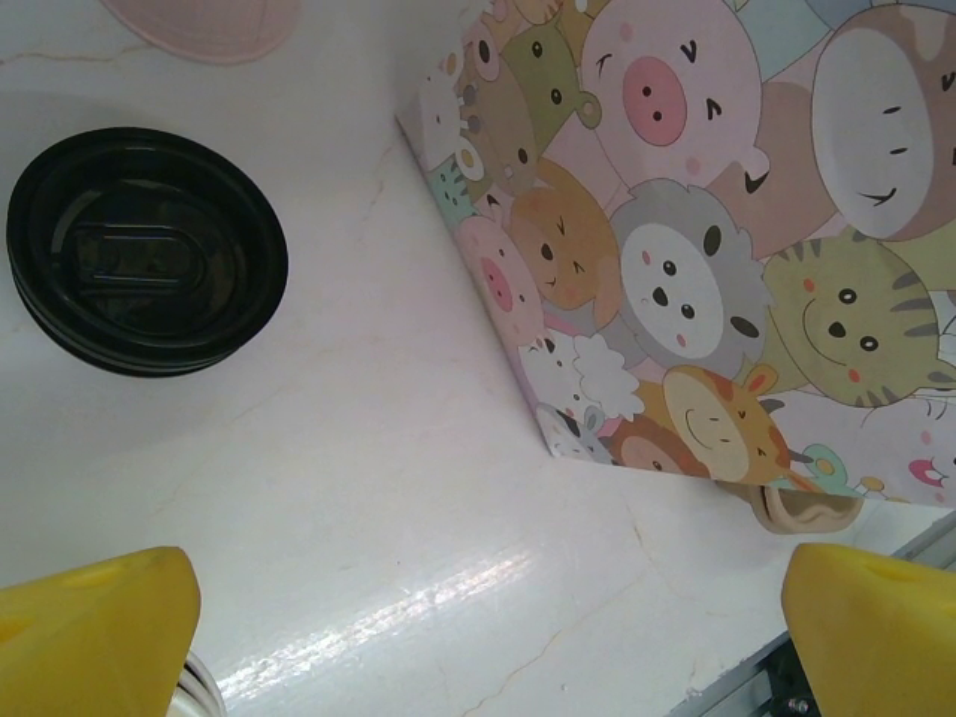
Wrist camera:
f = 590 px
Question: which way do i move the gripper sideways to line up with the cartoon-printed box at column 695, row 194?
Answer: right

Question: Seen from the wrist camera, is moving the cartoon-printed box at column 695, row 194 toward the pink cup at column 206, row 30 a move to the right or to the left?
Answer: left

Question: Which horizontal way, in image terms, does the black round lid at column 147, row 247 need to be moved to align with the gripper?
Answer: right

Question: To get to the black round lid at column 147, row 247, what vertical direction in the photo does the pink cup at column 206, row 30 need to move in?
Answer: down

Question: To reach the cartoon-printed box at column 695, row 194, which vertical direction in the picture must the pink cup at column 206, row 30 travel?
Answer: down

